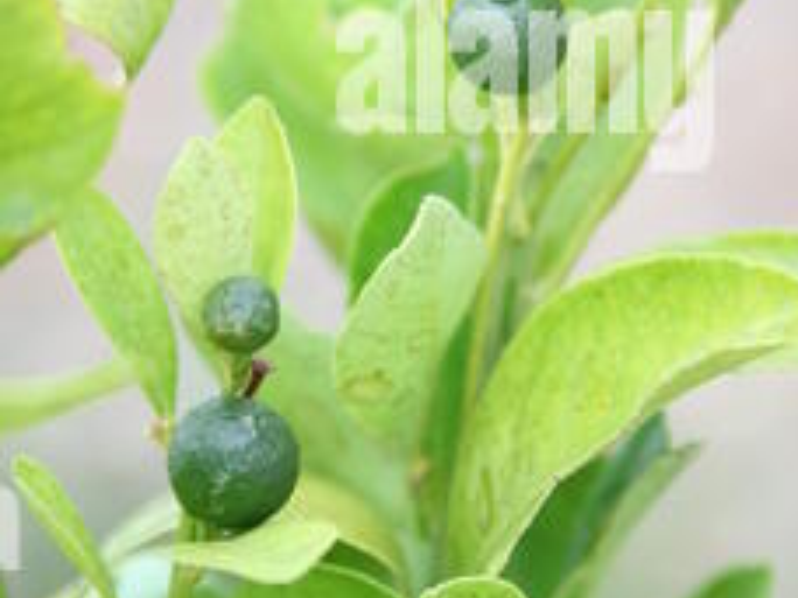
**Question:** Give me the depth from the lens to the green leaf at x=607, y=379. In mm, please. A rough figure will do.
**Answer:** 527mm

